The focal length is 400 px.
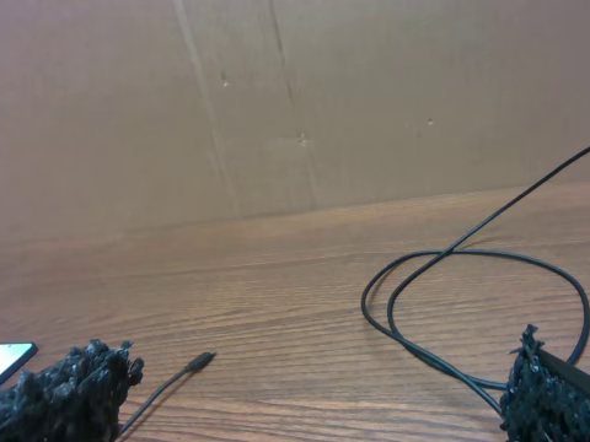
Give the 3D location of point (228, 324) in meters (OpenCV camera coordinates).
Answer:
(-0.071, 0.112, 0.435)

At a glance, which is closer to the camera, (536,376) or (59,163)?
(536,376)

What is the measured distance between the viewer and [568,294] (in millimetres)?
345

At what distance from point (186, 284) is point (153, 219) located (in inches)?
10.44

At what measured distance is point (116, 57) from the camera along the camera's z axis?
642mm

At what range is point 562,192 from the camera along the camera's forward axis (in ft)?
1.70

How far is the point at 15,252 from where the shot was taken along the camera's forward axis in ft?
2.73

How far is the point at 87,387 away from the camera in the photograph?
0.08 metres

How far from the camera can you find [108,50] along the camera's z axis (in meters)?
0.64

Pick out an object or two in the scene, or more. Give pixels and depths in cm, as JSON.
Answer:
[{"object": "brown cardboard wall", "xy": [301, 98], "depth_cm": 59.4}]

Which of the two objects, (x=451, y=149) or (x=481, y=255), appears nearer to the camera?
(x=481, y=255)

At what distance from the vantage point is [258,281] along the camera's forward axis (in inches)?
19.74

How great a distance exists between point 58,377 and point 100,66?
27.47 inches

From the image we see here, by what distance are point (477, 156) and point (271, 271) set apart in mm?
339

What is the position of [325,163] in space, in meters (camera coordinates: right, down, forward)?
(0.049, -0.090, 0.628)

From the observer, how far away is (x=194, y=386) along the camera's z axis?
1.197 feet

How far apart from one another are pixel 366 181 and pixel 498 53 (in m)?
0.25

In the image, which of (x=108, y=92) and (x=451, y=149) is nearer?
(x=451, y=149)
